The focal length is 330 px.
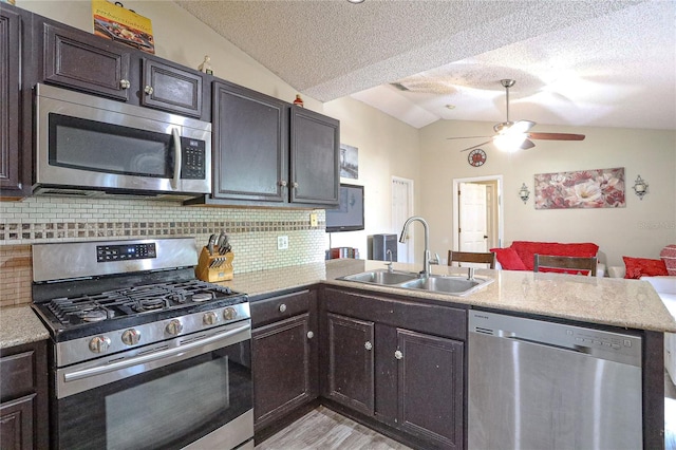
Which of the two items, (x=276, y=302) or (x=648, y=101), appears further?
(x=648, y=101)

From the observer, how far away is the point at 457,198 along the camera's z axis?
612cm

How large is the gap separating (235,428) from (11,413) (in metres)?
0.87

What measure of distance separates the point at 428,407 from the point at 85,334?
156cm

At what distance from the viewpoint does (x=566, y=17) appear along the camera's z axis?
1.82m

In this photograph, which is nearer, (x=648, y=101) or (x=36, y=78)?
(x=36, y=78)

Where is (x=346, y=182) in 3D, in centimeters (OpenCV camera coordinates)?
(13, -61, 471)

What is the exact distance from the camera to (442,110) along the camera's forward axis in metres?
5.46

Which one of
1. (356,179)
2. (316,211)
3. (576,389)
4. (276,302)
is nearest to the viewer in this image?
(576,389)

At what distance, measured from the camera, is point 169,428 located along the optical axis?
4.55 feet

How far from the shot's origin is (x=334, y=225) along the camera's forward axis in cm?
424

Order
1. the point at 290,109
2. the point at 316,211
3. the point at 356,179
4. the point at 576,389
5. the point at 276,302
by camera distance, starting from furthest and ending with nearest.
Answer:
the point at 356,179, the point at 316,211, the point at 290,109, the point at 276,302, the point at 576,389

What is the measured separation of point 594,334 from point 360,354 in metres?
1.15

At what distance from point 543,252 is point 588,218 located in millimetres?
816

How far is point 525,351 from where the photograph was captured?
1416 mm

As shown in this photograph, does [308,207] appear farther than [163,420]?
Yes

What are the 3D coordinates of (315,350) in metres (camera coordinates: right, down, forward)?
(-0.15, 0.81, 2.12)

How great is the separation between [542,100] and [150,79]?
4.40 metres

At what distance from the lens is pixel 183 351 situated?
140 centimetres

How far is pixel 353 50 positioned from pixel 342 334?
1902 mm

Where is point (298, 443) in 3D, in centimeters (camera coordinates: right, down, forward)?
(-23, 125, 189)

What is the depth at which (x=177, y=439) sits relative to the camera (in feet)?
4.62

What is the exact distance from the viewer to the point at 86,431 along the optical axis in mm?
1176
